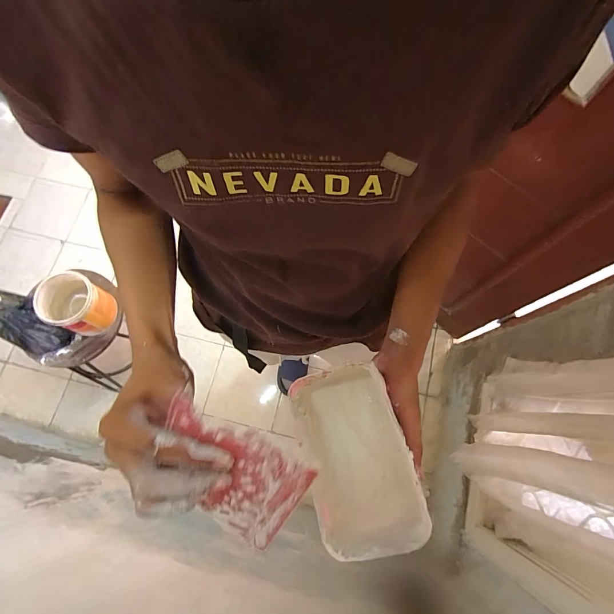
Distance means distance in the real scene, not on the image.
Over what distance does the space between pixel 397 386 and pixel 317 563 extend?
698mm

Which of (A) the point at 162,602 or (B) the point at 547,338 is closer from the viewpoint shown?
(A) the point at 162,602

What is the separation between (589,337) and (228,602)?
34.89 inches

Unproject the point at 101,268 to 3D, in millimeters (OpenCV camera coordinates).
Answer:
(-971, -180, 1672)

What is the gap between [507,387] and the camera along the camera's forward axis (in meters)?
1.006

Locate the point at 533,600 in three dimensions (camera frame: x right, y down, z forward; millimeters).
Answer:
(483, 627, 757)

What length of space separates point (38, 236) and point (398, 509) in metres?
1.970

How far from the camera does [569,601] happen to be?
0.672 metres

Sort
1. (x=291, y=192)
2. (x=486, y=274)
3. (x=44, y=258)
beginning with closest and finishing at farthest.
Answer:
1. (x=291, y=192)
2. (x=486, y=274)
3. (x=44, y=258)

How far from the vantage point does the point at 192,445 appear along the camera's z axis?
0.788ft

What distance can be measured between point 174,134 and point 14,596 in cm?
73.6

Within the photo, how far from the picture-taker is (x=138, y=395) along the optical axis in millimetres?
277

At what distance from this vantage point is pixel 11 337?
1017 millimetres

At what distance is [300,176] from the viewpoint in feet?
0.842

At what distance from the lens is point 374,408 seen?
17.00 inches

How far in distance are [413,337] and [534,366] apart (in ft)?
2.192

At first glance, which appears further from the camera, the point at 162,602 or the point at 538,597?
the point at 538,597

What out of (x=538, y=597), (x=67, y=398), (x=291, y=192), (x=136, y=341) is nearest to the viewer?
(x=291, y=192)

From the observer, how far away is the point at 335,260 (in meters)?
0.377

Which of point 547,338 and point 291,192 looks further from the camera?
point 547,338

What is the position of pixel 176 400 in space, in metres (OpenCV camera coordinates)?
(-0.089, 0.064, 0.241)

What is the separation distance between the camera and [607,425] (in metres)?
0.589

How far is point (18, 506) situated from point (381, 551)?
2.847 feet
